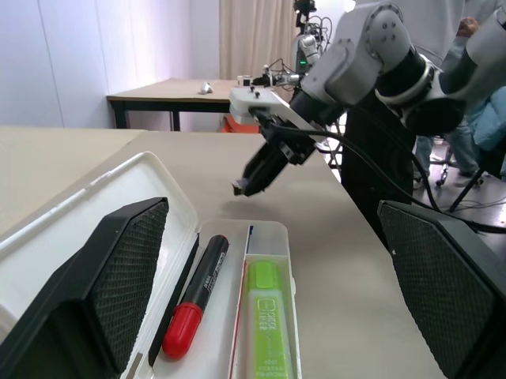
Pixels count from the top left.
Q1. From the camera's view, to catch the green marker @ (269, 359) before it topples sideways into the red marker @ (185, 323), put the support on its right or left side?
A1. left

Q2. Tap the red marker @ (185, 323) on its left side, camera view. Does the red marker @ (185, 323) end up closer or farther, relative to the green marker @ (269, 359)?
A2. closer

